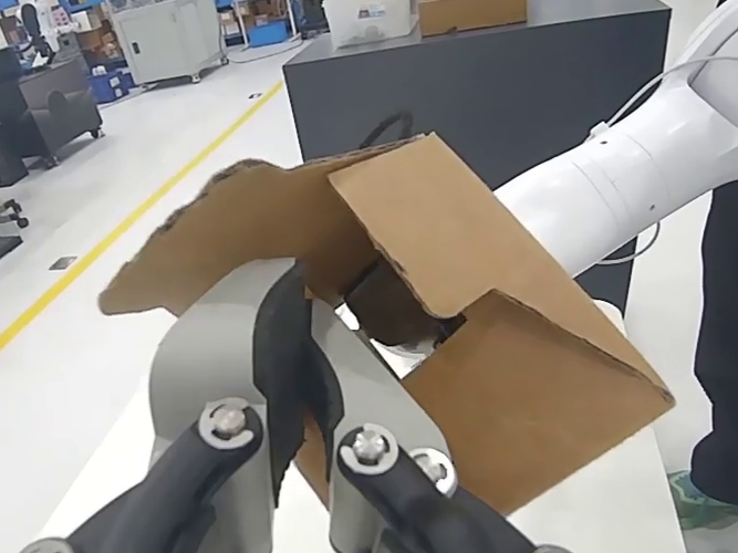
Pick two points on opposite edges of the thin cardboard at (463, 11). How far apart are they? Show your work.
Real size: about 20.5 cm
Endpoints: (419, 19), (527, 1)
Apparent size = sqrt((527 - 419)^2 + (19 - 1)^2) = 109 px
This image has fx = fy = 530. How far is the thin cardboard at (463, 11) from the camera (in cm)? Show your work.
Depth = focal length * real size / apparent size = 530 * 20.5 / 109 = 99.7 cm
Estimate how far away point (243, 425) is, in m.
0.086
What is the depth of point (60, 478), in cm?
151.5
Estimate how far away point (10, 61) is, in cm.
392.3
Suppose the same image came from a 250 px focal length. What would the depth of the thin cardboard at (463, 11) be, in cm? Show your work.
Depth = focal length * real size / apparent size = 250 * 20.5 / 109 = 47.0 cm
